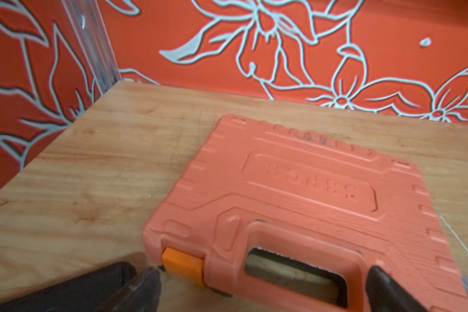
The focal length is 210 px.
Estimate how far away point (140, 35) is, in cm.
38.0
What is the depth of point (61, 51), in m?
0.34
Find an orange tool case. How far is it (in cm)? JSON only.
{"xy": [305, 197], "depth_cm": 20.8}
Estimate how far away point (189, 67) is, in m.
0.42
